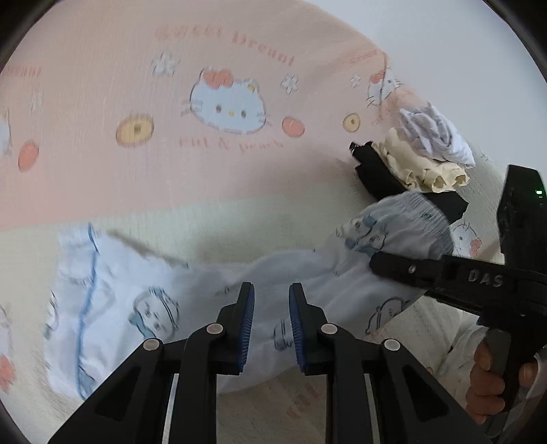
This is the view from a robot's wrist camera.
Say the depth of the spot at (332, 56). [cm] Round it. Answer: 40 cm
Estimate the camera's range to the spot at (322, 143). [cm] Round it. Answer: 46 cm
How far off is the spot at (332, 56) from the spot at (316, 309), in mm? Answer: 617 mm
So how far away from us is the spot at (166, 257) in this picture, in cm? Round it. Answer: 18 cm
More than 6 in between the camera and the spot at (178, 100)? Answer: Yes
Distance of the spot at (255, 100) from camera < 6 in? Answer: No
